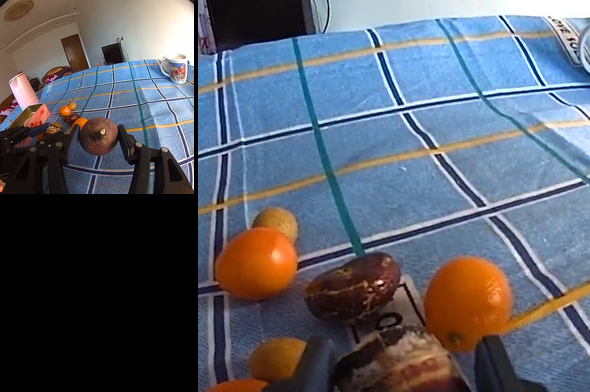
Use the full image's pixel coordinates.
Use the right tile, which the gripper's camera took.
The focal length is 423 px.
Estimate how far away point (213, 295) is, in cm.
20.1
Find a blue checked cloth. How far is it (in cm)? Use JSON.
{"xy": [485, 155], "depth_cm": 29.5}
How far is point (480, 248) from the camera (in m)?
0.218
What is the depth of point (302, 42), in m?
0.378
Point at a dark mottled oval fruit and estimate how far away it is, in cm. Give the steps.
Position in the image: (353, 288)
Opposite edges: (310, 311), (400, 269)
Size in pixels = sqrt((400 - 310)^2 + (311 - 269)^2) = 99 px
Actual size: about 4.2 cm
Distance from the camera = focal length * actual size / size in pixels = 423 * 4.2 / 99 = 17.9 cm
